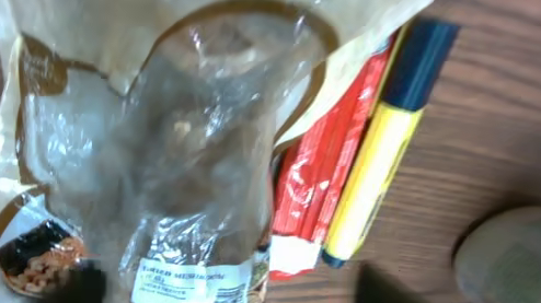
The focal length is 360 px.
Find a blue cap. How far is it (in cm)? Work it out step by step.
Location: (424, 50)
Opposite edges: (399, 107), (437, 21)
Apparent span = sqrt((437 - 399)**2 + (107 - 21)**2) = 94 px
Physical span ~ 3.1 cm
Depth = focal length * physical span / apparent span = 360 * 3.1 / 94 = 11.9 cm
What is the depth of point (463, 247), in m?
0.196
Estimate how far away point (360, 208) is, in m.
0.155
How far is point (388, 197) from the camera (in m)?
0.179
